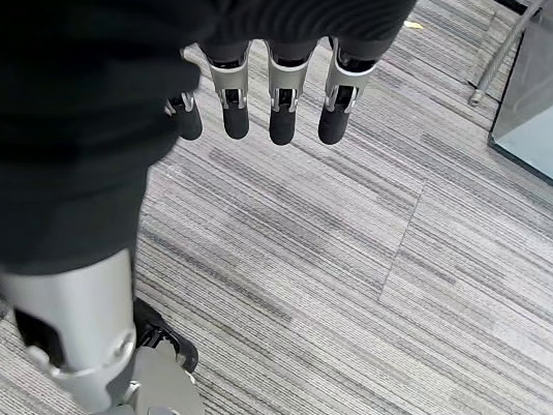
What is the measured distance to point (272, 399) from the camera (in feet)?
1.673

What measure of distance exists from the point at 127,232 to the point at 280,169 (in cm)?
57.4

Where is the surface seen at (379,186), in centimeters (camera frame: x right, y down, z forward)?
(20.7, -4.2, 66.7)

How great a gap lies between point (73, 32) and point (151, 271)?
544 millimetres

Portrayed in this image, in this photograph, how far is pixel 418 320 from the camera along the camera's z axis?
589 mm

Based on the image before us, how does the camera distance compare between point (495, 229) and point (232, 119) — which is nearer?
point (232, 119)

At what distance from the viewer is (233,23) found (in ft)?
0.233

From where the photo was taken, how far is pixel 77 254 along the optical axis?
7.2cm

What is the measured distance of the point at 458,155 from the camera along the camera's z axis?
0.720 metres

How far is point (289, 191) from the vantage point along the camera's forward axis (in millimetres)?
634

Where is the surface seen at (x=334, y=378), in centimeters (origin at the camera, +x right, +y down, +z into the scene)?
(9.4, 27.9, 53.5)

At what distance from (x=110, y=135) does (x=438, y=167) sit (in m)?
0.744

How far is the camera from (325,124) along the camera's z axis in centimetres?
16.7

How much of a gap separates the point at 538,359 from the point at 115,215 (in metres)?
0.778

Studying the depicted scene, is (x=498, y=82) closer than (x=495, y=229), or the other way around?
(x=495, y=229)

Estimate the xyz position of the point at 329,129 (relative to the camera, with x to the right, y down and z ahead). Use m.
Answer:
(0.027, -0.040, 0.168)

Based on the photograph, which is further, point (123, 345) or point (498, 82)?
point (498, 82)

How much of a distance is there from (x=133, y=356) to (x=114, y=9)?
0.130 m

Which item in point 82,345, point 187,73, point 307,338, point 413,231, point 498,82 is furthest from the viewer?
point 498,82

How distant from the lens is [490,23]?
2.863 ft

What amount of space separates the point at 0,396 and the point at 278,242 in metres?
0.484

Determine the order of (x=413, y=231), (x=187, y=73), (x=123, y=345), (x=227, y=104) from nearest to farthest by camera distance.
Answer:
(x=187, y=73)
(x=123, y=345)
(x=227, y=104)
(x=413, y=231)

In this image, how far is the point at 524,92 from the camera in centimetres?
70.5
